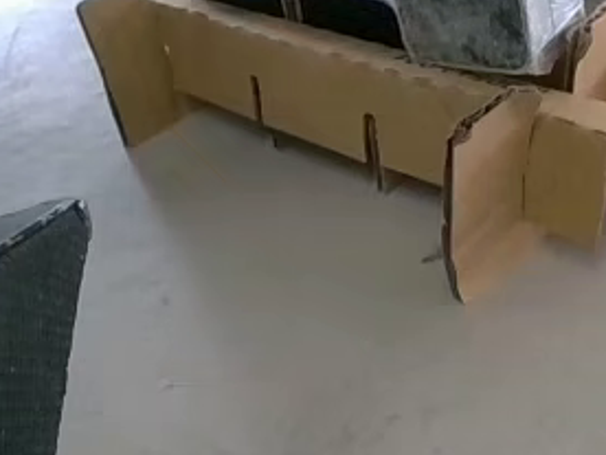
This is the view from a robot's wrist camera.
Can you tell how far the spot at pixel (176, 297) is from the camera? 22.0 centimetres
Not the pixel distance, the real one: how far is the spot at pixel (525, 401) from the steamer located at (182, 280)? The camera can't see the steamer from here.
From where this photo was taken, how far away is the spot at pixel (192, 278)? 22.5 centimetres
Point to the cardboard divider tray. (337, 89)
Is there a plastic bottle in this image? No
